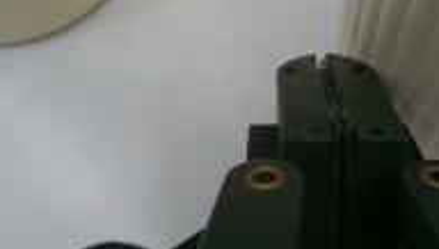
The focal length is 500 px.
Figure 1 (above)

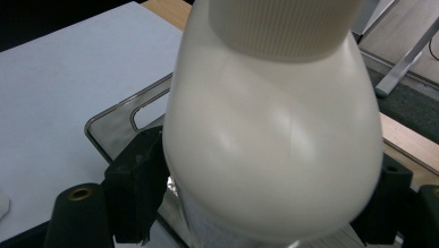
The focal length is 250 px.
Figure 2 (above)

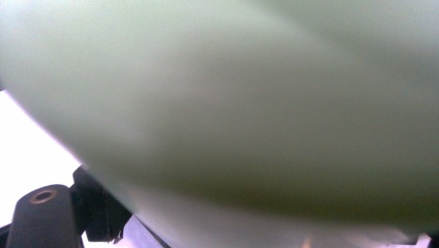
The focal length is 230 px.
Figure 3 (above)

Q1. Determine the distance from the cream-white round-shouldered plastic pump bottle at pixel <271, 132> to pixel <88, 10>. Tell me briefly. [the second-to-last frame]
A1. Roughly 1324 mm in a straight line.

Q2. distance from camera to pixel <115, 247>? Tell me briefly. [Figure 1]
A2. Estimated at 65 mm.

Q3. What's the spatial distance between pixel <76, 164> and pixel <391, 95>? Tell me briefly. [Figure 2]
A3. About 1389 mm.

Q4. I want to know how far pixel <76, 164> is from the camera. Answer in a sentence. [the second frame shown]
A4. That's 241 mm.

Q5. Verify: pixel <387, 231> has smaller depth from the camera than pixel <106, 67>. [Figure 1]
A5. yep

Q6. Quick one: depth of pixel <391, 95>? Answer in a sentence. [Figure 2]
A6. It's about 1200 mm away.

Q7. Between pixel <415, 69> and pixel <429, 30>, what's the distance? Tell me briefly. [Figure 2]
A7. Somewhere around 216 mm.

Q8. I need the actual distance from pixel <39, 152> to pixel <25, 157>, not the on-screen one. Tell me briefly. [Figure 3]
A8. About 14 mm.

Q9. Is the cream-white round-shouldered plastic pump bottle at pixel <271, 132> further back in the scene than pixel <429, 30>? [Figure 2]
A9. nope

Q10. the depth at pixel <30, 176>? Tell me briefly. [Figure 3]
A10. About 263 mm.

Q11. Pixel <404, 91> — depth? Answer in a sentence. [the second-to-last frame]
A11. It's 1219 mm away.

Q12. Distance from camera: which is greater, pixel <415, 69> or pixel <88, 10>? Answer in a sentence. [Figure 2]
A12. The more distant is pixel <415, 69>.

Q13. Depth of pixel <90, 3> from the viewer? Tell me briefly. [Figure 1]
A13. Roughly 164 mm from the viewpoint.

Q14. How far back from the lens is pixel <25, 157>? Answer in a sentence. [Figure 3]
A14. I'd estimate 277 mm.

